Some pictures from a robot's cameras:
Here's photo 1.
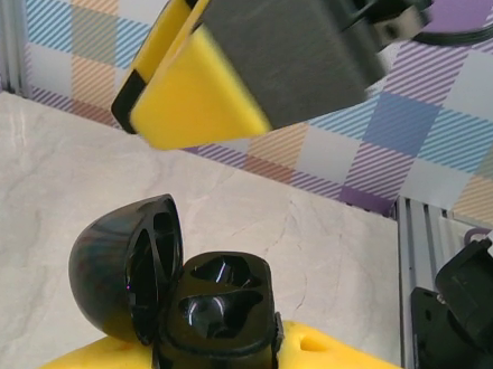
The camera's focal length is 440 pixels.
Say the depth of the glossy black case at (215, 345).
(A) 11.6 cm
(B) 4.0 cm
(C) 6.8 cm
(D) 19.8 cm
(C)

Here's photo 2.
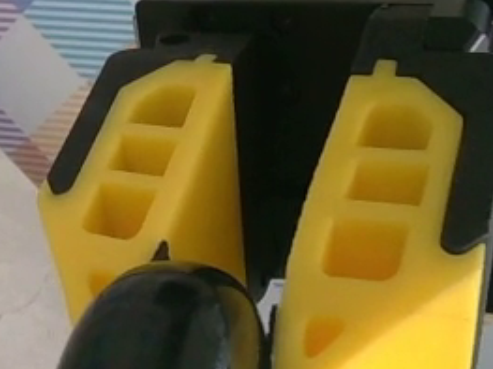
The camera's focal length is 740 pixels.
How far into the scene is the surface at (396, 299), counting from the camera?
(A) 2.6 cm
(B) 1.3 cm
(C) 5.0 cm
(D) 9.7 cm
(D)

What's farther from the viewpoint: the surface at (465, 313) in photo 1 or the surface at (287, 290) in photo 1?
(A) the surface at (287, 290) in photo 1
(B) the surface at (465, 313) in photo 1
(A)

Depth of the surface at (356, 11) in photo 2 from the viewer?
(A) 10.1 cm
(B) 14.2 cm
(B)

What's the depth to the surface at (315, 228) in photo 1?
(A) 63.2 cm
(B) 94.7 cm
(A)

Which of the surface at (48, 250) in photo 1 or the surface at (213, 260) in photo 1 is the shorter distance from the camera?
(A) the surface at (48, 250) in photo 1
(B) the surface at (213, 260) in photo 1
(B)

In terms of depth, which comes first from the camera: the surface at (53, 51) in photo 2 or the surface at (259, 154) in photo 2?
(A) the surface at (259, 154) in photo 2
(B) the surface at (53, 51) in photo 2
(A)

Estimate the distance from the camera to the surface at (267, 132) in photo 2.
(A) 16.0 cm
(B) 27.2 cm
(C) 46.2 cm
(A)

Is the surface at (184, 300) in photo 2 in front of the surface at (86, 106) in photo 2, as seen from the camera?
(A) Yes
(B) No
(A)

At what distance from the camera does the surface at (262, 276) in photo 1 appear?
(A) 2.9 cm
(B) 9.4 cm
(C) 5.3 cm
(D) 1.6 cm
(B)

